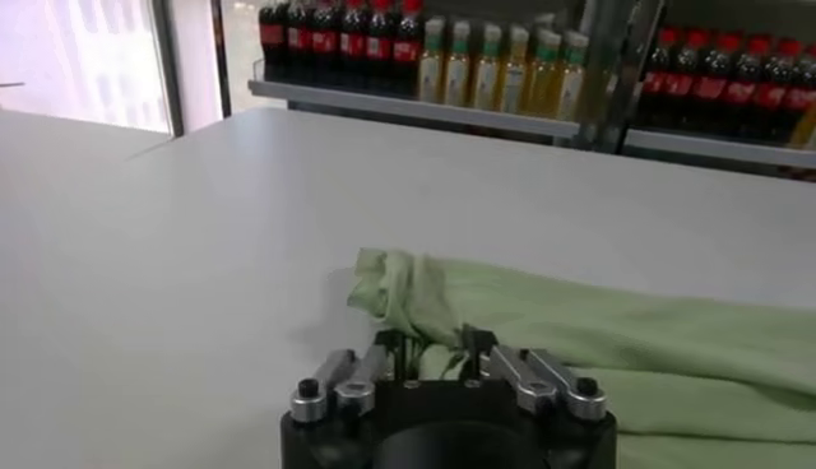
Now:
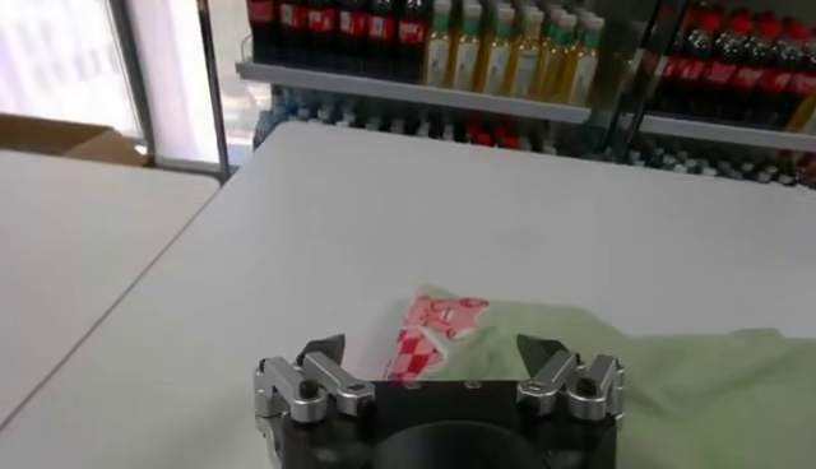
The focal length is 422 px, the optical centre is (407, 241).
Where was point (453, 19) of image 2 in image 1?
[444, 39]
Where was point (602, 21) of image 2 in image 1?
[586, 39]
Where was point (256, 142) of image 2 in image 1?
hidden
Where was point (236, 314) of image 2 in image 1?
[142, 216]
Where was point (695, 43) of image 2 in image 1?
[681, 60]
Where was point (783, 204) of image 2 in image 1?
[729, 186]
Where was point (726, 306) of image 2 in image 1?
[617, 248]
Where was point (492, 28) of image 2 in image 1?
[480, 47]
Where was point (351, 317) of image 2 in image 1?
[240, 226]
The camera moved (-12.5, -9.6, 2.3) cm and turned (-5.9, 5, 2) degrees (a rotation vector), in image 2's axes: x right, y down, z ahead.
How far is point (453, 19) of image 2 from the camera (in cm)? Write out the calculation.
Same point in image 1: (444, 39)
Lens distortion: small
Corrected for the turn = (444, 39) rotated by (5.9, -5, -2) degrees = (400, -17)
Shift in x = 400 - 453 = -53 px
Pixels from centre = 400 - 407 = -7 px
Depth = (focal length × move right - pixels from centre × move ahead) / shift = (422 × (-12.5) - (-7) × 2.3) / (-53) = (-5275 - (-16.1)) / (-53) = -5258.9 / (-53) = 99.2 cm
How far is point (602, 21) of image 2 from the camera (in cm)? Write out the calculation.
Same point in image 1: (586, 39)
Lens distortion: small
Corrected for the turn = (586, 39) rotated by (5.9, -5, -2) degrees = (545, -15)
Shift in x = 545 - 602 = -57 px
Pixels from centre = 545 - 407 = 138 px
Depth = (focal length × move right - pixels from centre × move ahead) / shift = (422 × (-12.5) - 138 × 2.3) / (-57) = (-5275 - 317.4) / (-57) = -5592.4 / (-57) = 98.1 cm
